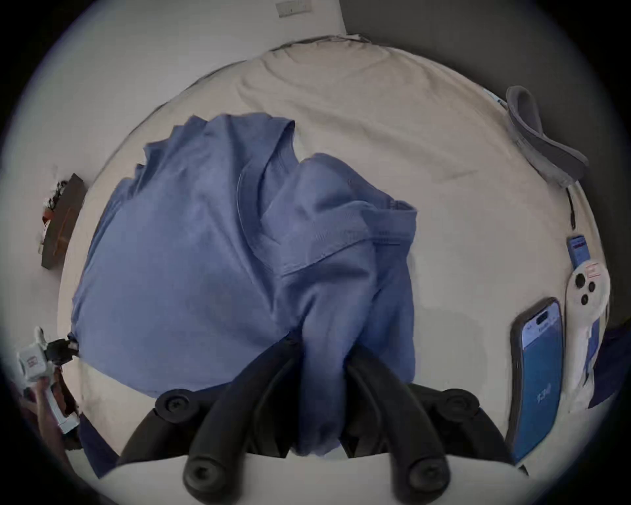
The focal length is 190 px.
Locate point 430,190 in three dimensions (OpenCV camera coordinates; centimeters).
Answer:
(8.3, -4.5, 11.4)

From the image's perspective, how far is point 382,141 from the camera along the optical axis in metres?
0.138

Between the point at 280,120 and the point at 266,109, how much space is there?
0.065 meters

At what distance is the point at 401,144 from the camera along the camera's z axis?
134 millimetres

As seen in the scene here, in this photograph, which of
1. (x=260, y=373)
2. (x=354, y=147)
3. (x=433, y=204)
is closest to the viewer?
(x=260, y=373)

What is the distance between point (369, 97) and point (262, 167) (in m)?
0.169

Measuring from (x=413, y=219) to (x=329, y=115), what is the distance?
14.8cm

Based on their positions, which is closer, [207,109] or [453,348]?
[453,348]

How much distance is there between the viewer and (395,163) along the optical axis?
0.416ft

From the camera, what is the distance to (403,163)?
0.126 metres

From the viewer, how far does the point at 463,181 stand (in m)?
0.113

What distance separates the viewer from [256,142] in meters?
0.161

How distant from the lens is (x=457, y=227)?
102 mm

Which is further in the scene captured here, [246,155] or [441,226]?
[246,155]

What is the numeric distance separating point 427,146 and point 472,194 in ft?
0.193

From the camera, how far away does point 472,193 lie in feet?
0.355

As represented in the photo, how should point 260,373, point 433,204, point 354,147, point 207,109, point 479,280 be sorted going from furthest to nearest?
point 207,109 > point 354,147 > point 433,204 > point 479,280 > point 260,373

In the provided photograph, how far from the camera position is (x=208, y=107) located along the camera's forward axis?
0.925 feet

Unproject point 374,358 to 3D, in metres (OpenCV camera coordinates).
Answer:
(0.027, 0.048, 0.074)

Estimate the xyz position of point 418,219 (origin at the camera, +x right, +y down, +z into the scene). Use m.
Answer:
(0.067, -0.022, 0.109)

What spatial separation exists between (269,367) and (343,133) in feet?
0.605

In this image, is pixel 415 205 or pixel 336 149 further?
pixel 336 149

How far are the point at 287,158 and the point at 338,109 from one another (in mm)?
96
